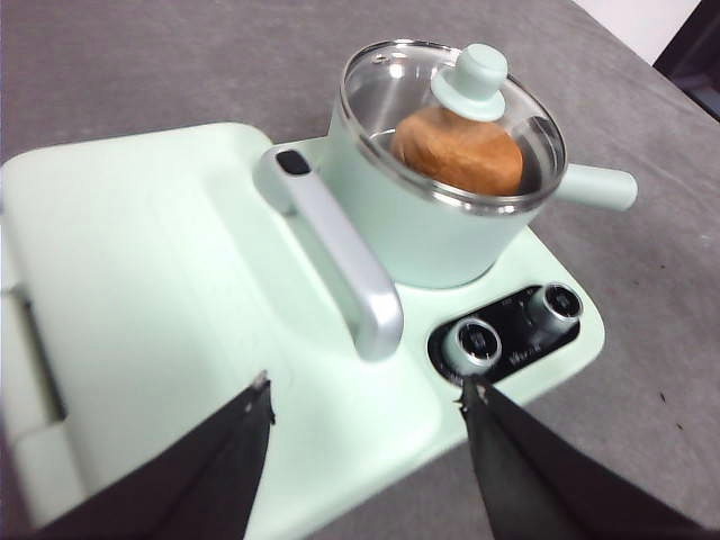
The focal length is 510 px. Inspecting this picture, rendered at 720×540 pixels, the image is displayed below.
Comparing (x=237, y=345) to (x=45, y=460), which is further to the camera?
(x=237, y=345)

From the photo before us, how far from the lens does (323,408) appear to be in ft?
0.83

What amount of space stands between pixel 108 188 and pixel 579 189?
0.32 m

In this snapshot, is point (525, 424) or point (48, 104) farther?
point (48, 104)

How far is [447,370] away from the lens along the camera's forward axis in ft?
1.05

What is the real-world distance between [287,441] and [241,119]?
34.6 centimetres

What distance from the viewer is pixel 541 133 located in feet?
1.19

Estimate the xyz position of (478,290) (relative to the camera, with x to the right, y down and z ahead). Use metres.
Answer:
(0.080, 0.015, 0.370)

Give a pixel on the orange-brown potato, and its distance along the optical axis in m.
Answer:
(460, 150), 0.329 m

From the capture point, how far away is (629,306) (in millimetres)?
487

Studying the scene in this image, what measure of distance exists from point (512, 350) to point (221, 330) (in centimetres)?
19.4

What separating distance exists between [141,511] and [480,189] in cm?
29.5

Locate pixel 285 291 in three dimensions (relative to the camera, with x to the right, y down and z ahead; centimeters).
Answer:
(-4.7, 1.2, 28.8)

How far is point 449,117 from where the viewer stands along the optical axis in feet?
1.07

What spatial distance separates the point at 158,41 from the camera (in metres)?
0.53

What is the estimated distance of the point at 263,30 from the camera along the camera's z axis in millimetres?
590

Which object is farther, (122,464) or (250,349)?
(250,349)

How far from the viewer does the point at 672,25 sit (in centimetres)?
132.5
